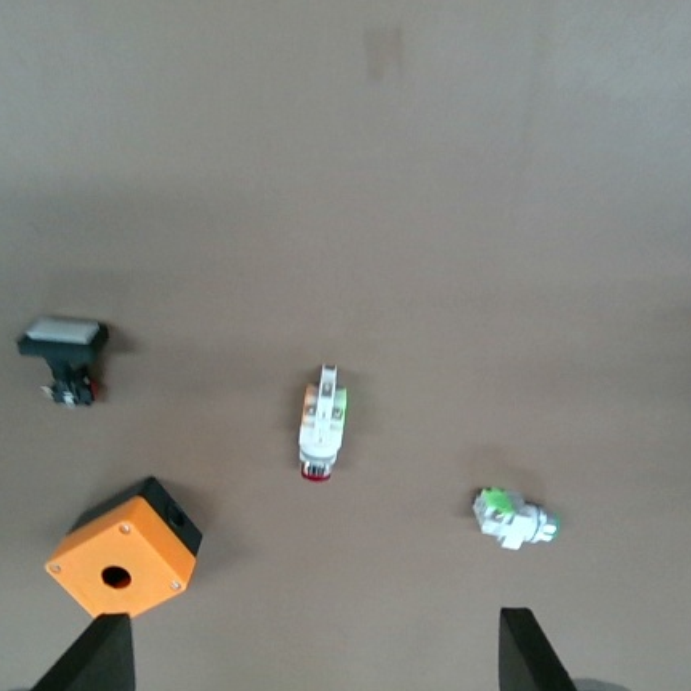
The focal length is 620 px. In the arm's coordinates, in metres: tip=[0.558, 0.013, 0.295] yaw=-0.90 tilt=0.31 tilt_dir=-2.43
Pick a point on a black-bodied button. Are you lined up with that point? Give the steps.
Black-bodied button: at (63, 342)
Where the gripper would land: (337, 313)
Error right in the picture ≈ -0.182 m
Error up in the picture ≈ -0.005 m
Picture right, in the arm's axes = (cos(yaw), sin(yaw)) = (cos(-0.90), sin(-0.90)) = (0.622, -0.783)
Picture up, in the arm's axes = (-sin(yaw), cos(yaw)) = (0.783, 0.622)
Move = error right × picture right + error up × picture up = -0.182 × (0.622, -0.783) + (-0.005) × (0.783, 0.622) = (-0.117, 0.139) m
Target = tip + move = (0.558, 0.013) + (-0.117, 0.139) = (0.441, 0.152) m
Distance to move = √((-0.117)² + 0.139²) = 0.182 m
Lined up (within 0.02 m)? 0.182 ≥ 0.02, so no
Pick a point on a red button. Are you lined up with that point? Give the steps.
Red button: at (319, 422)
Where the gripper would land: (337, 313)
Error right in the picture ≈ -0.013 m
Error up in the picture ≈ -0.068 m
Picture right, in the arm's axes = (cos(yaw), sin(yaw)) = (cos(-0.90), sin(-0.90)) = (0.622, -0.783)
Picture up, in the arm's axes = (-sin(yaw), cos(yaw)) = (0.783, 0.622)
Move = error right × picture right + error up × picture up = -0.013 × (0.622, -0.783) + (-0.068) × (0.783, 0.622) = (-0.061, -0.032) m
Target = tip + move = (0.558, 0.013) + (-0.061, -0.032) = (0.497, -0.019) m
Distance to move = √((-0.061)² + (-0.032)²) = 0.069 m
Lined up (within 0.02 m)? 0.069 ≥ 0.02, so no
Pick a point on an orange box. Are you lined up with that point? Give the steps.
Orange box: at (122, 552)
Where the gripper would land: (337, 313)
Error right in the picture ≈ -0.156 m
Error up in the picture ≈ -0.152 m
Picture right, in the arm's axes = (cos(yaw), sin(yaw)) = (cos(-0.90), sin(-0.90)) = (0.622, -0.783)
Picture up, in the arm's axes = (-sin(yaw), cos(yaw)) = (0.783, 0.622)
Move = error right × picture right + error up × picture up = -0.156 × (0.622, -0.783) + (-0.152) × (0.783, 0.622) = (-0.216, 0.028) m
Target = tip + move = (0.558, 0.013) + (-0.216, 0.028) = (0.342, 0.041) m
Distance to move = √((-0.216)² + 0.028²) = 0.218 m
Lined up (within 0.02 m)? 0.218 ≥ 0.02, so no
